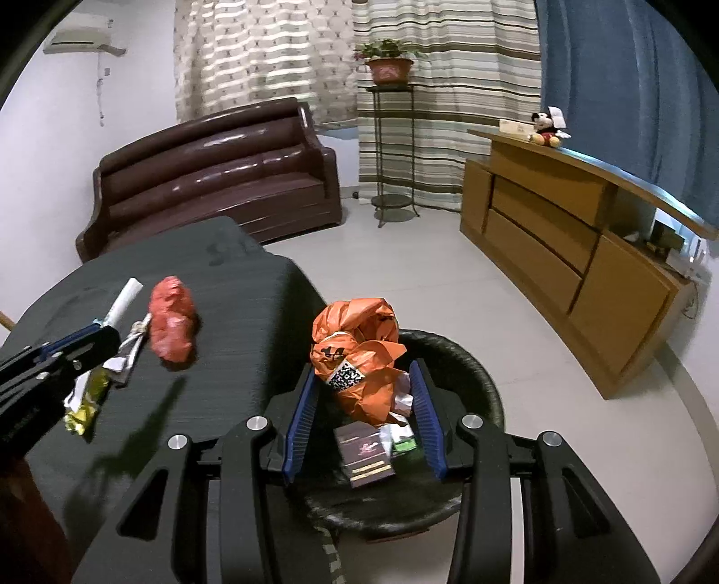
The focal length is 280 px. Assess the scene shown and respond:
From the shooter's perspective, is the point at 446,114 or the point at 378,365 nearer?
the point at 378,365

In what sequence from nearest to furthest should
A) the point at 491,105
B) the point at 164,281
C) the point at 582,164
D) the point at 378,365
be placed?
the point at 378,365
the point at 164,281
the point at 582,164
the point at 491,105

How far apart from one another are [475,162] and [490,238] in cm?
42.0

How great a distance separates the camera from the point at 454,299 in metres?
1.149

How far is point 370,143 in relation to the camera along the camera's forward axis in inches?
73.33

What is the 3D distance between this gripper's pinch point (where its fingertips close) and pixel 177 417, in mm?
135

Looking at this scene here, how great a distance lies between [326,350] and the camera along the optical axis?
10.0 cm

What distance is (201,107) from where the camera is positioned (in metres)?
1.532

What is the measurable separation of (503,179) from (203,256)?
1221mm

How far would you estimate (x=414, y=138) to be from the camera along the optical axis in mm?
1656

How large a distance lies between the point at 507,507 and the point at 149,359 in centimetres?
26.6

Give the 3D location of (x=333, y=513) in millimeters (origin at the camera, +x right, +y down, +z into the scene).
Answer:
(-26, 175, 179)

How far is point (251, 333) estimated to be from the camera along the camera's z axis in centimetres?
20.6

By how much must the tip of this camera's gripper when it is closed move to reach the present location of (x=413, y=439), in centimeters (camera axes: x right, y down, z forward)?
(6.1, 13.9, 18.8)

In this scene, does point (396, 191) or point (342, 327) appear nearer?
point (342, 327)

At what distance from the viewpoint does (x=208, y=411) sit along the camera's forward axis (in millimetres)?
149

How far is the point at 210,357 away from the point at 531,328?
1107mm

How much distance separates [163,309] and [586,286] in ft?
3.474

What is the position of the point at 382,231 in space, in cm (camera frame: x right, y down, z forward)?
(11.6, -44.5, 169.8)

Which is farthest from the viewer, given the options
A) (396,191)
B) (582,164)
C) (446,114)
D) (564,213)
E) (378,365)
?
(396,191)

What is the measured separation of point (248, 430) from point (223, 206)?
1.698 metres

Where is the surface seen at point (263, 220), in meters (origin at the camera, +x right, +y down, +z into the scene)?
(-0.619, -0.503, 1.564)

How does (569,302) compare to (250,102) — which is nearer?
(569,302)

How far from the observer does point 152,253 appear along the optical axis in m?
0.402

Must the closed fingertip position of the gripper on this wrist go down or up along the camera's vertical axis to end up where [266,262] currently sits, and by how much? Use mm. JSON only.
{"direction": "up", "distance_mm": 81}

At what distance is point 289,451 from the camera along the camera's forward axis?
66 millimetres

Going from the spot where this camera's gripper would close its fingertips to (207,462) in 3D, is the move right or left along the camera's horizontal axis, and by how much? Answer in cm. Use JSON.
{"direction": "left", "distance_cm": 4.5}
